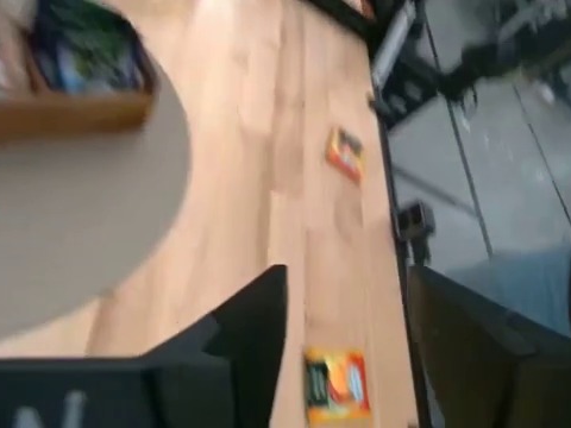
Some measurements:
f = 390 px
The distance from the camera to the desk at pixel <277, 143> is 48cm.
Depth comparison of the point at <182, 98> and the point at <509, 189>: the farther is the point at <509, 189>.
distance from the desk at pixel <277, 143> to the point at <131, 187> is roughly 19cm
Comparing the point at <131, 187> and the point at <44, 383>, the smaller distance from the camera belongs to the point at <44, 383>.
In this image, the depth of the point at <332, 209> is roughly 48cm.
